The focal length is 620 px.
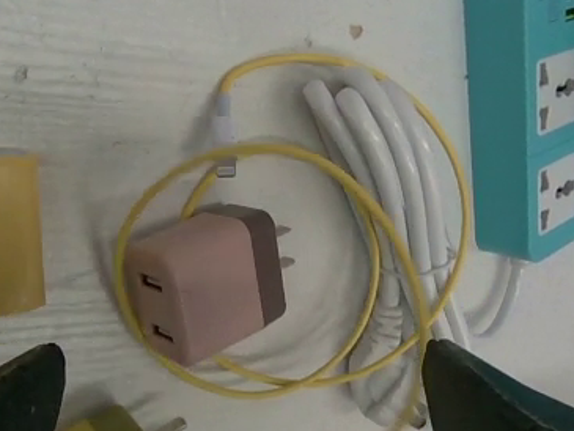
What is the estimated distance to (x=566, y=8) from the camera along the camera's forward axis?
27.4 centimetres

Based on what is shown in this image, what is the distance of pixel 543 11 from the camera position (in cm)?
26.3

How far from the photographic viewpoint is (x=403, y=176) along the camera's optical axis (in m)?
0.220

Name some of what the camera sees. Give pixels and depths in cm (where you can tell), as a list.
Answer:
- yellow cable [316, 55]
- brown-ended charger [206, 287]: 19.0 cm

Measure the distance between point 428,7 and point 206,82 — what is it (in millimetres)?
112

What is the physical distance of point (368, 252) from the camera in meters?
0.260

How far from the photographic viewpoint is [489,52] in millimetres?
275

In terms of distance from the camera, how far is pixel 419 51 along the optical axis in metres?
0.266

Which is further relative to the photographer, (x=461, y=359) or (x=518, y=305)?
(x=518, y=305)

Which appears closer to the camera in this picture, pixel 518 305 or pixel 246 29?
pixel 246 29

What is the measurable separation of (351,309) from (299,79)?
0.337 feet

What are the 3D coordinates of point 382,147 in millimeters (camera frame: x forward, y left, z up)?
(212, -33, 23)

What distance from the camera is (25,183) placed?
0.516ft

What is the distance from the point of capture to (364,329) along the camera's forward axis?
27.0 centimetres

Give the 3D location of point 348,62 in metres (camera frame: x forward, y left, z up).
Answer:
(0.234, -0.023, 0.057)

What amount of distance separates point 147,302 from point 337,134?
0.086 metres

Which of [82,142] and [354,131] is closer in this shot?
[82,142]

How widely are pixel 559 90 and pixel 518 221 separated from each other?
6.2 centimetres
